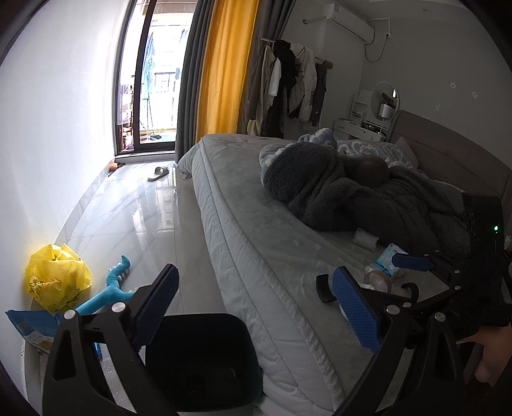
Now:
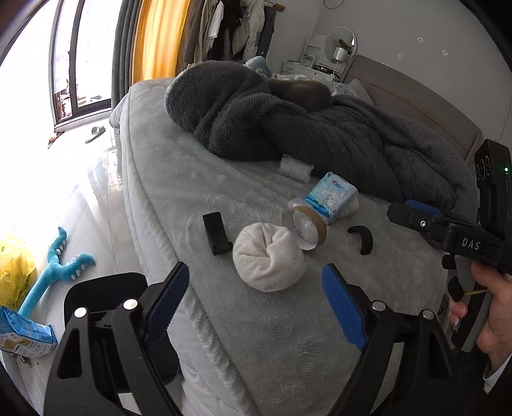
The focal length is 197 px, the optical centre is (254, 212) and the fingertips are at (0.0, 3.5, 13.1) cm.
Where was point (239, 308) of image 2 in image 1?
[341, 335]
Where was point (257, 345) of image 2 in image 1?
[351, 358]
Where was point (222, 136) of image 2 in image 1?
[317, 213]
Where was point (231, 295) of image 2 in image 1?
[336, 328]
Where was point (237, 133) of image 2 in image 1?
[328, 211]
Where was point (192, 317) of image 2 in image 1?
[311, 343]
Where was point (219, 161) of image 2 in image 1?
[311, 231]
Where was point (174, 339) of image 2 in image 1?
[279, 363]
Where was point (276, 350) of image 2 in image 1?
[362, 360]
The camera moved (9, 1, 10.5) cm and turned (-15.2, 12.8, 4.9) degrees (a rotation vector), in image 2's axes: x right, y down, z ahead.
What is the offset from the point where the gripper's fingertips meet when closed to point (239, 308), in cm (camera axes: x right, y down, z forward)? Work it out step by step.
In image 1: (341, 335)
Lens distortion: too large to triangulate
Estimated depth ≈ 16.2 cm
Right of the camera ≈ -1.3 cm
Down from the camera ≈ 8.6 cm
Offset = (right, down, depth) - fingertips = (-1.3, 8.6, 16.2) - (0.0, 3.5, 13.1) = (-1.3, 5.1, 3.1) cm
Is that point where the fingertips would close? no
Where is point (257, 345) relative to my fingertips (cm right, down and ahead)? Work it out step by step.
In image 1: (351, 358)
Lens distortion: too large to triangulate
Estimated depth ≈ 14.0 cm
Right of the camera ≈ 0.3 cm
Down from the camera ≈ 11.4 cm
Offset = (right, down, depth) - fingertips = (0.3, 11.4, 14.0) - (0.0, 3.5, 13.1) = (0.3, 7.9, 0.9) cm
Is that point where the fingertips would close? no
